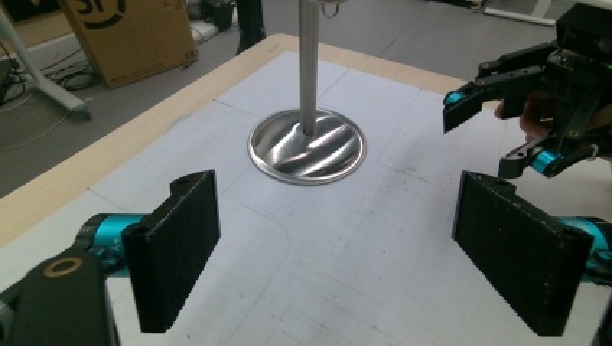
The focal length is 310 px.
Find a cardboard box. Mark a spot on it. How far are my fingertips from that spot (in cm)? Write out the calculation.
Where the fingertips would meet: pixel (332, 193), depth ≈ 11.4 cm
Cardboard box: pixel (133, 32), depth ≈ 153.5 cm
Ahead = object depth - fingertip depth = 153.5 - 11.4 = 142.1 cm
Right of the fingertips ≈ -86.2 cm
Down from the fingertips ≈ -70.3 cm
Distance = sqrt(ahead^2 + right^2 + down^2) = sqrt(142.1^2 + (-86.2)^2 + (-70.3)^2) = 180.5 cm
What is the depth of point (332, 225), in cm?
31.1
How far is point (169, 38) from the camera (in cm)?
166.7
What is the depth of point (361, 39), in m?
2.08
